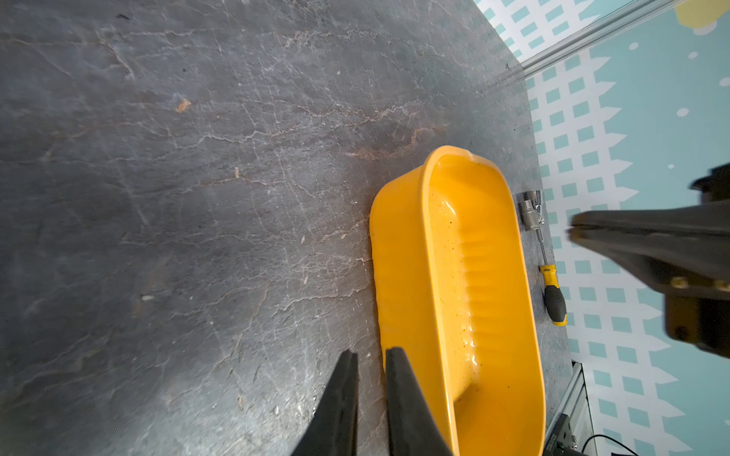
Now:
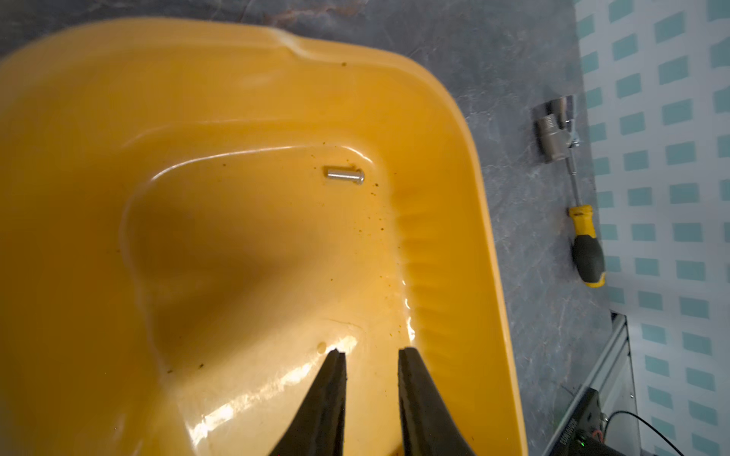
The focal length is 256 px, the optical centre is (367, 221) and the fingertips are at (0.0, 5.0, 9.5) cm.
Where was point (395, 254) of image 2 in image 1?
[459, 265]
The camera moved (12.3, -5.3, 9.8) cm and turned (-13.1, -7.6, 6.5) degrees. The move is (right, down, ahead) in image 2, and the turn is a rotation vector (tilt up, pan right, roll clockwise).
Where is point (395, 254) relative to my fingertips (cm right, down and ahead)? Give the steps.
Same point in image 1: (459, 265)
Lens distortion: small
Without the rotation = (459, 265) rotated by (13.1, 7.6, -6.5) degrees = (500, 194)
Shift in x = 500 − 395 = 105 px
Pixels from centre = 500 − 367 = 133 px
Depth = (focal length × move right − pixels from centre × move ahead) ÷ shift = (256 × 12.3 − 133 × 9.8) ÷ 105 = (3148.8 − 1303.4) ÷ 105 = 1845.4 ÷ 105 = 17.6 cm
Right of the camera ≈ 1.9 cm
Down from the camera ≈ 2.1 cm
Offset = (right, down, depth) − fingertips = (1.9, 2.1, 17.6) − (0.0, 5.0, 9.5) = (1.9, -2.9, 8.1) cm
Between the fingers? no
